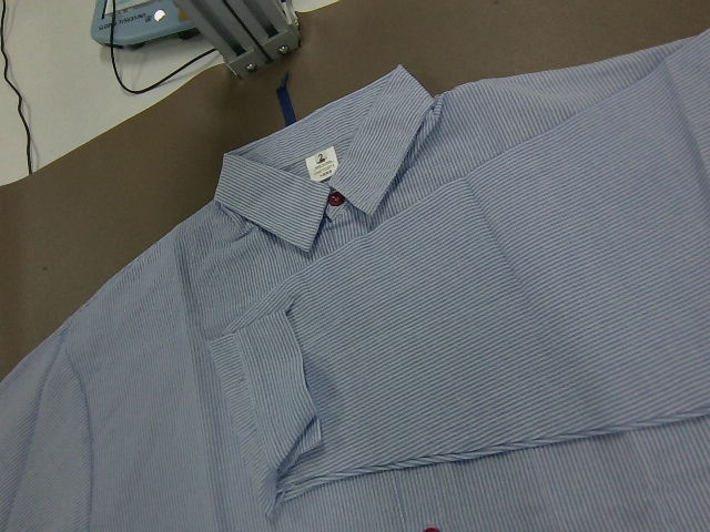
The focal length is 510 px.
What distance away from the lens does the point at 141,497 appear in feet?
1.26

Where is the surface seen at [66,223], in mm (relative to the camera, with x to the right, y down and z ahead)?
(-282, -40, 497)

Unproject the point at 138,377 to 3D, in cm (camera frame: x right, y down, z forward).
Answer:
(-17.8, 9.2, 41.7)

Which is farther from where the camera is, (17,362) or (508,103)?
(17,362)

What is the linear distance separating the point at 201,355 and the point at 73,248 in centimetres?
19.0

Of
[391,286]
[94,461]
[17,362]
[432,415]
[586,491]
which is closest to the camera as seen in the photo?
[586,491]

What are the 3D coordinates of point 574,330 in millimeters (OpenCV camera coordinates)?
(131, 40, 309)

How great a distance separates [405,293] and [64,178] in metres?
0.38

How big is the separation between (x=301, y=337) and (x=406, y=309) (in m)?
0.08

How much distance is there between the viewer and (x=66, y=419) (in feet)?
1.41

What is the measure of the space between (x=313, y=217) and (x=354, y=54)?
148 millimetres

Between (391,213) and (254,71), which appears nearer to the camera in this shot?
(391,213)

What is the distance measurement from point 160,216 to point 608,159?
36.1 cm

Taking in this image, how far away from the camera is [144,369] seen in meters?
0.42

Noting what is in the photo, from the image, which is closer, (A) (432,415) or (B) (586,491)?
(B) (586,491)

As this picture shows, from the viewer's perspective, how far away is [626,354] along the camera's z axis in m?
0.30

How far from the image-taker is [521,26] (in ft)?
1.25

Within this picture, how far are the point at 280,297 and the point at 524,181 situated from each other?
0.19m

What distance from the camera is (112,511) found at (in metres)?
0.39

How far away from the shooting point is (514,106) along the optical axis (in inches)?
14.29

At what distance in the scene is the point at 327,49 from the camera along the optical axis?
0.44m

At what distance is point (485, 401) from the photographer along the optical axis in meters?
0.32

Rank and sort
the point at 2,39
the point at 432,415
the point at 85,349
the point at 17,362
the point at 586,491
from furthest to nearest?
the point at 2,39
the point at 17,362
the point at 85,349
the point at 432,415
the point at 586,491
